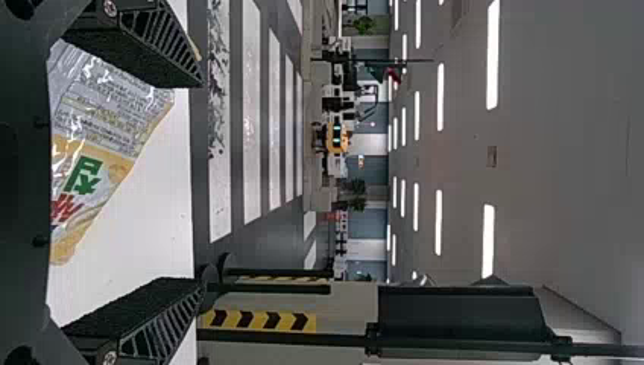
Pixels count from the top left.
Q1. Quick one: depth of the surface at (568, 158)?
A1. About 2536 mm

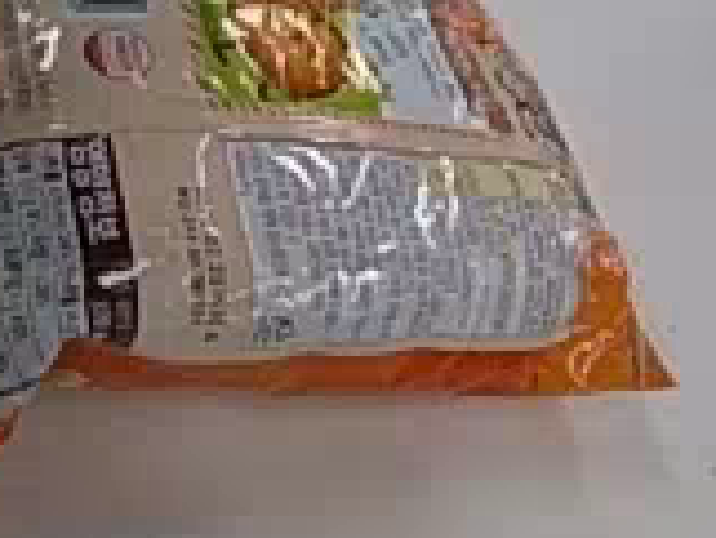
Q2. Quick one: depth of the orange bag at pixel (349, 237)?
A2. About 242 mm

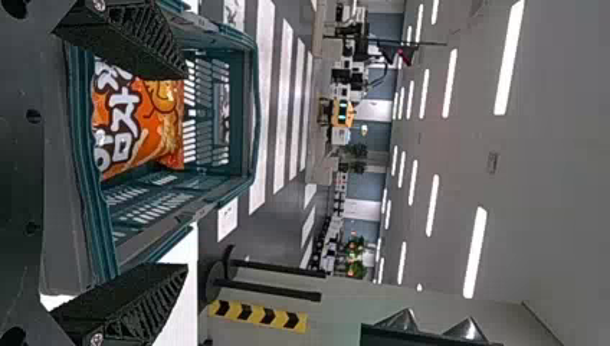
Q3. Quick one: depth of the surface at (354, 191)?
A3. About 12870 mm

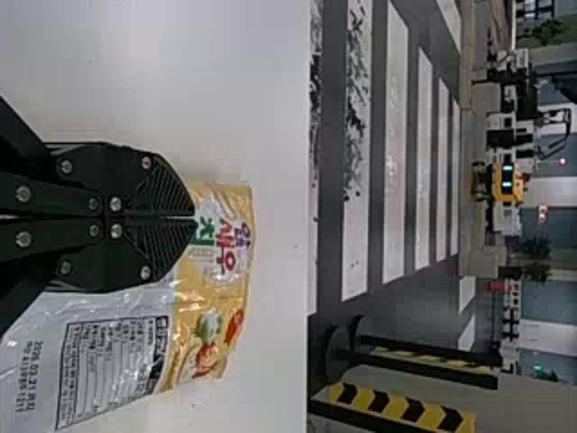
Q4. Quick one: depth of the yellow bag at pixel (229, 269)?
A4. About 322 mm

